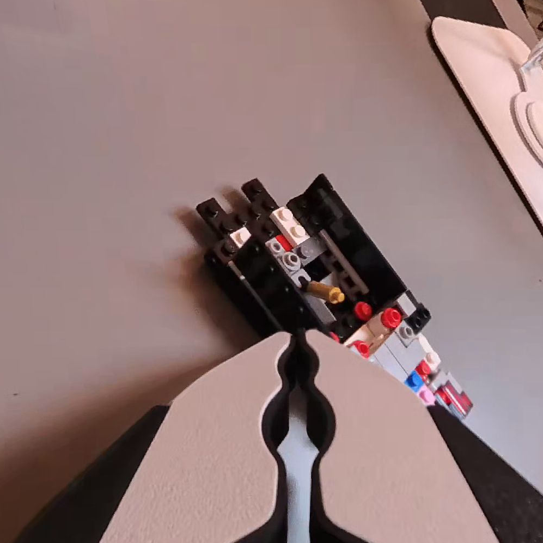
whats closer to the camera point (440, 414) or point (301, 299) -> point (440, 414)
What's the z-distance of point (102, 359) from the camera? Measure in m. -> 0.13 meters
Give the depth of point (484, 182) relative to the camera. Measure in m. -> 0.30 meters
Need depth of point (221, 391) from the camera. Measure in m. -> 0.10 meters
